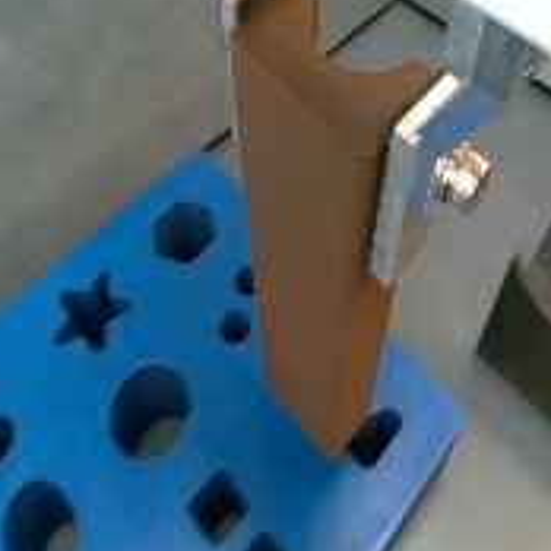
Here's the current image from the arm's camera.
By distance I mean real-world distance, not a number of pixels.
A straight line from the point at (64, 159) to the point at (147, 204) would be 8.1 cm long.
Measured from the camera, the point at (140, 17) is 40.3 cm away.
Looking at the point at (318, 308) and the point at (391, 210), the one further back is the point at (318, 308).
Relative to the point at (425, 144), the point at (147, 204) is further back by 23.5 cm.
